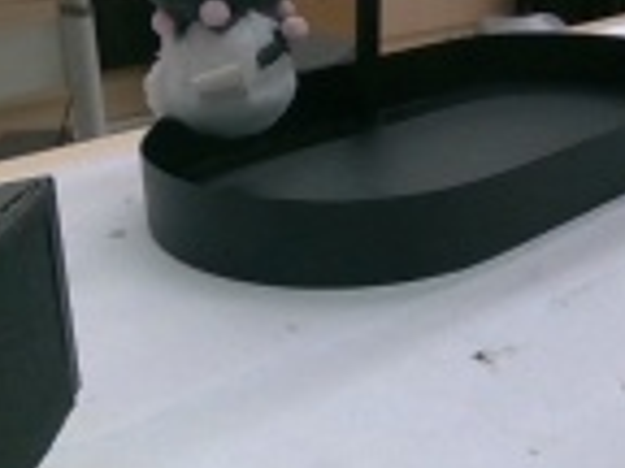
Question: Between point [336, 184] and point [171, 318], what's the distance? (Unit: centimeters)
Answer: 12

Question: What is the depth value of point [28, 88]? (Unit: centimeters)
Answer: 198

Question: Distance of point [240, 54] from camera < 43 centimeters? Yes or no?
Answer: yes

